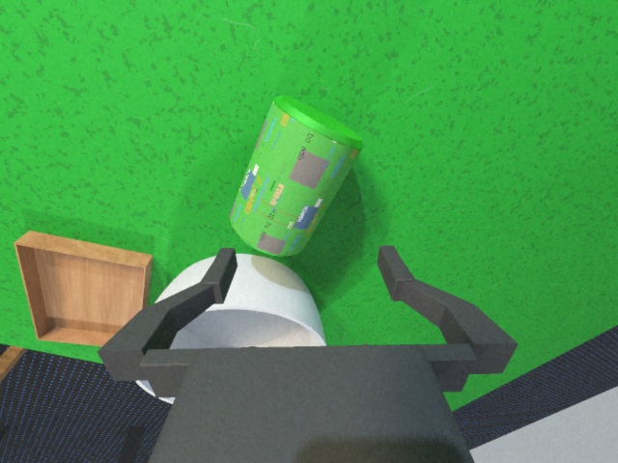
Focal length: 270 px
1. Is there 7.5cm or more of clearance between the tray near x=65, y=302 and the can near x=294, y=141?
yes
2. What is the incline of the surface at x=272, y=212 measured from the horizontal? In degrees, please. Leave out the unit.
17
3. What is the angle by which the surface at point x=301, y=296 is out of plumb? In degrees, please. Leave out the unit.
6
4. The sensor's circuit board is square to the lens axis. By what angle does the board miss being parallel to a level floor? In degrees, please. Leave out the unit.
36
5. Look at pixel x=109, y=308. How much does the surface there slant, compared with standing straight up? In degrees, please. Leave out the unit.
90
